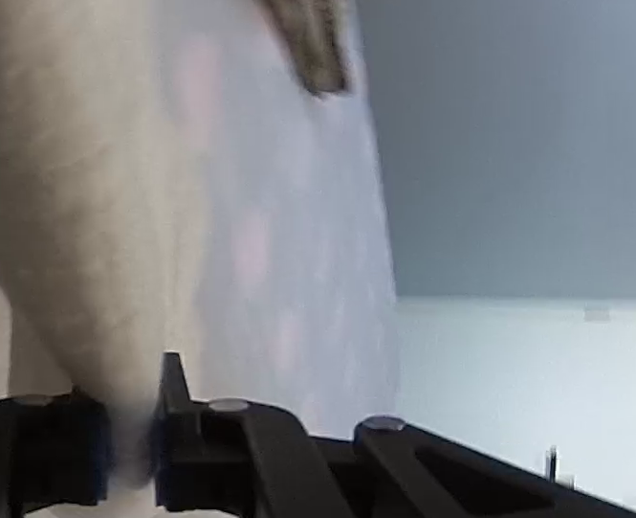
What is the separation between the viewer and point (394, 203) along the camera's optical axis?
7.785 feet

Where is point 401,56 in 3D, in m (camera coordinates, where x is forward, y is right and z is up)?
(1.920, 0.243, 0.545)

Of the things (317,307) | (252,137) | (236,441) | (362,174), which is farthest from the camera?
(362,174)

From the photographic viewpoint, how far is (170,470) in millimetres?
95

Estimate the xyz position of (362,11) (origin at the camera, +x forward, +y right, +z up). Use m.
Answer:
(1.818, 0.137, 0.641)

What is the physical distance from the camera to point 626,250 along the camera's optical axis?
241.6 cm

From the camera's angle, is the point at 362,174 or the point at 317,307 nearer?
the point at 317,307

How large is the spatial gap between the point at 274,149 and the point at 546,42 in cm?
146.1

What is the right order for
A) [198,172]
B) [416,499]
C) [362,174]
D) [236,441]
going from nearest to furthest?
[416,499]
[236,441]
[198,172]
[362,174]

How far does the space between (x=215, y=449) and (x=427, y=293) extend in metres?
2.667

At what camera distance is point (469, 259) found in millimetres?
2547

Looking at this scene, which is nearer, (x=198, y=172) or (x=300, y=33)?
(x=198, y=172)

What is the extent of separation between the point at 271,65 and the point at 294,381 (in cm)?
32.3

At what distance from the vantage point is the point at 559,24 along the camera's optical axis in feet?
5.808

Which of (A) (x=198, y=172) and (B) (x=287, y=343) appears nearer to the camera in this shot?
(A) (x=198, y=172)

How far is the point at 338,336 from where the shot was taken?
0.954m

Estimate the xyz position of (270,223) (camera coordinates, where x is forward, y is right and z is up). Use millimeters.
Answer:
(610, -41, 30)

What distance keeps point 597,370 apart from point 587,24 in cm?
134.3

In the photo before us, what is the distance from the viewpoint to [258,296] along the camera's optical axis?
594 millimetres

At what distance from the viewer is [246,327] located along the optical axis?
0.567m

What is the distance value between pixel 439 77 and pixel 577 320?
124.7 centimetres

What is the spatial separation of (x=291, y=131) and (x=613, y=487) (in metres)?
2.203

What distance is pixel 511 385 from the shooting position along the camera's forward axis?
2587mm
